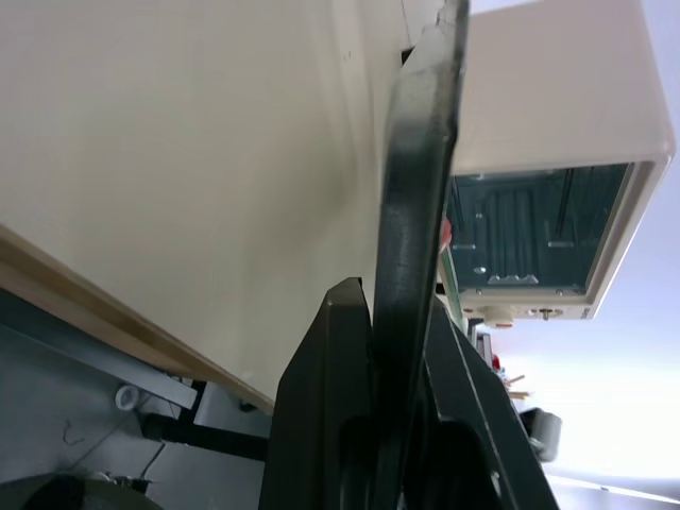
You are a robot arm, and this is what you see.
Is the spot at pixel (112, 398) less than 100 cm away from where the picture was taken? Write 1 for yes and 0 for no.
1
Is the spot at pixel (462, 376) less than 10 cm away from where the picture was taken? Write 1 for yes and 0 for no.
1
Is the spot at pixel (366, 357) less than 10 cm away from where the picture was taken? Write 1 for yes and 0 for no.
1
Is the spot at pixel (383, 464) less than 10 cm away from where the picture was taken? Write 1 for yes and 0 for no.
1
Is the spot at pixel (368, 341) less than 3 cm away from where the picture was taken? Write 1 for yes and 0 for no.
0
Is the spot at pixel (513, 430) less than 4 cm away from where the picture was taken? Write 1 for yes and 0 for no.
0
